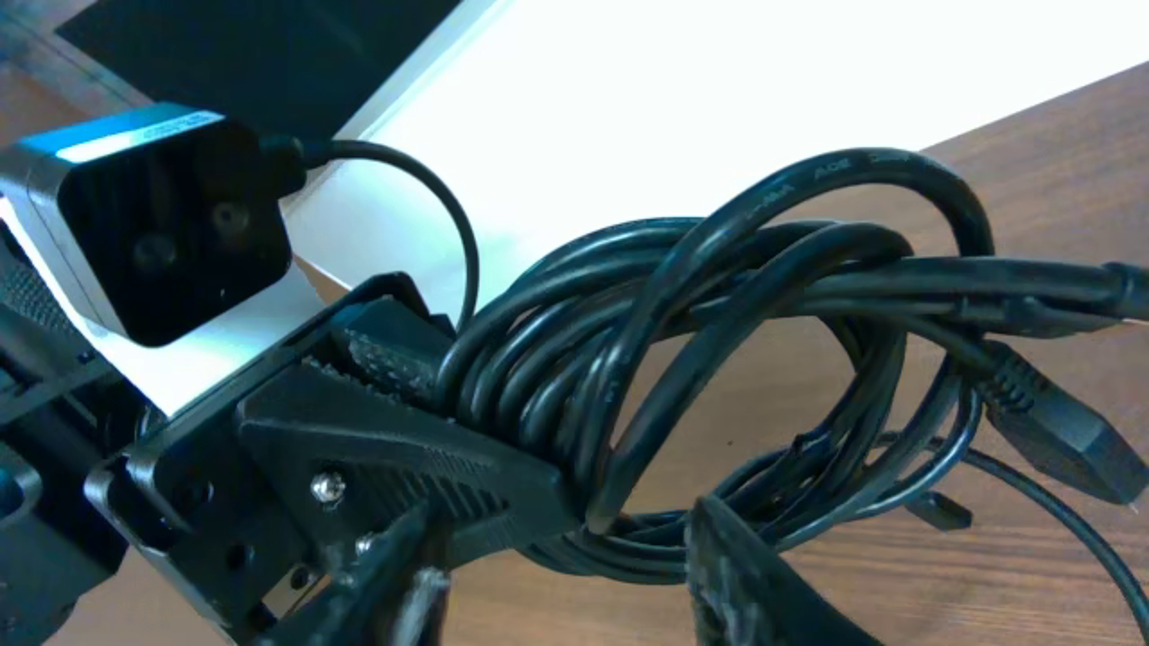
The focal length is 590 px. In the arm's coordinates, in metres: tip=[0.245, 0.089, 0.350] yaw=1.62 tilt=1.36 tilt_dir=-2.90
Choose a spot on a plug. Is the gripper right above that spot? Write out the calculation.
Plug: pixel (1054, 429)
Spot straight below the gripper: below the picture
Gap right in the picture ≈ 0.070 m
Gap up in the picture ≈ 0.026 m
Picture right, in the arm's axes = (cos(yaw), sin(yaw)) = (cos(1.62), sin(1.62)) = (-0.049, 0.999)
Picture up, in the arm's axes = (-sin(yaw), cos(yaw)) = (-0.999, -0.049)
Move = gap right * picture right + gap up * picture up = 0.070 * (-0.049, 0.999) + 0.026 * (-0.999, -0.049) = (-0.029, 0.069) m
New position = tip + move = (0.245, 0.089) + (-0.029, 0.069) = (0.216, 0.158) m
Length of the move = sqrt((-0.029)^2 + 0.069^2) = 0.075 m
Lined up (within 0.02 m)? 0.075 >= 0.02, so no
